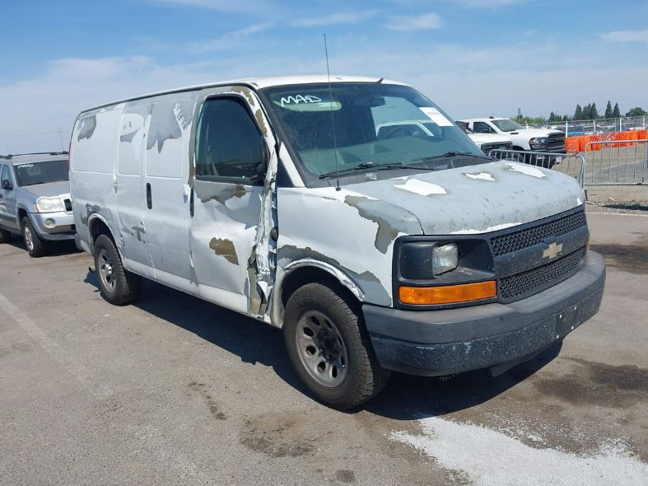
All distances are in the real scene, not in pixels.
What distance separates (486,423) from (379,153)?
192 cm

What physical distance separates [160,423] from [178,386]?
0.60 m

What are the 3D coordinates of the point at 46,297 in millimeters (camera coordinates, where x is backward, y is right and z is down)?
(-7918, -3509, 693)

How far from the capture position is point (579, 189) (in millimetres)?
4405

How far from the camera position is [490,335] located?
11.2ft

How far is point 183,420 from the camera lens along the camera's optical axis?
13.7 feet

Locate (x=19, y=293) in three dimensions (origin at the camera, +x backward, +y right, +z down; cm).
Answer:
(-829, -403, 67)

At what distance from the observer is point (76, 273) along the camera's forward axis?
9358mm

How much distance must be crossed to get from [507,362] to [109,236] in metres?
4.67

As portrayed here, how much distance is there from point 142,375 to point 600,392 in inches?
135

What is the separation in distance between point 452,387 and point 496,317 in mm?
1152

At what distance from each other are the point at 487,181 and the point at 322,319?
4.54ft

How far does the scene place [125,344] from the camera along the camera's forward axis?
5786 millimetres

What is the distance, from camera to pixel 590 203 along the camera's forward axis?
1238 cm

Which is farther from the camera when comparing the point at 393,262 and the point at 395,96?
the point at 395,96

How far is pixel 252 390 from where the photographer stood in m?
4.56

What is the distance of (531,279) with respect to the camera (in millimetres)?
3786

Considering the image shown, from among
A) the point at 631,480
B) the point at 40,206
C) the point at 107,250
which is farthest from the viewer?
the point at 40,206

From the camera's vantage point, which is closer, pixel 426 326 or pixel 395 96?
pixel 426 326

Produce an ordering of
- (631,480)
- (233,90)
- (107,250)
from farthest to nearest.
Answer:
(107,250) > (233,90) > (631,480)

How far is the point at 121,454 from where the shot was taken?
3768 mm

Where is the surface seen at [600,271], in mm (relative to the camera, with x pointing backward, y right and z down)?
(-4314, 1910, 196)

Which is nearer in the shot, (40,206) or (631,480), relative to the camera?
(631,480)
